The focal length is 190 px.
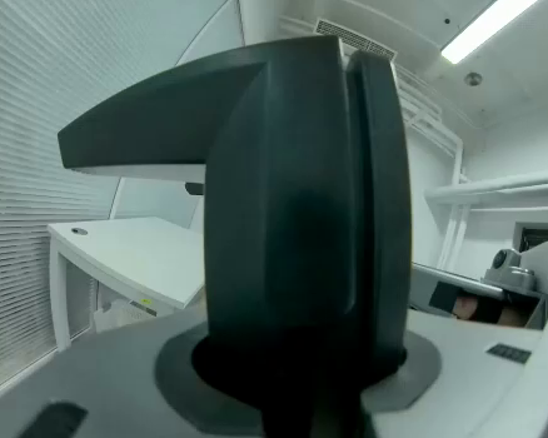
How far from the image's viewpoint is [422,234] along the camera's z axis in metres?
2.208

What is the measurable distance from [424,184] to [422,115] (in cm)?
100.3

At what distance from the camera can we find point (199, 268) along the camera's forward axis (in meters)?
0.749

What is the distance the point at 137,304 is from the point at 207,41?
140.9cm

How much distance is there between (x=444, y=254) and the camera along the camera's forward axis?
1.898 meters

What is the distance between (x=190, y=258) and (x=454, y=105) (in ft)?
10.647

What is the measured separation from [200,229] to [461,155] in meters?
3.297

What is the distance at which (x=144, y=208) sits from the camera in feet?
3.629

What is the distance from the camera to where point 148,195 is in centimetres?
110.0

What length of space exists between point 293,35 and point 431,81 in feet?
6.025

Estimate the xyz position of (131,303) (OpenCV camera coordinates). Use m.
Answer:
(-0.430, 0.256, 0.487)

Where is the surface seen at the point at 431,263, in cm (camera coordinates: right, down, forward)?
(229.2, 69.9, 222.1)

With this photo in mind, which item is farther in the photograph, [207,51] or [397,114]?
[207,51]

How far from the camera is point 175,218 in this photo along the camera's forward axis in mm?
1571

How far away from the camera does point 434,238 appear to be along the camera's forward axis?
7.253 ft

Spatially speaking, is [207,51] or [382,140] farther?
[207,51]

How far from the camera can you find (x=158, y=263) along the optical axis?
648 mm

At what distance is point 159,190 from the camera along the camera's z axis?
1199mm

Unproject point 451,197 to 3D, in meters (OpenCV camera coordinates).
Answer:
(2.244, -0.253, 1.802)

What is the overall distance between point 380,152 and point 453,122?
3053mm
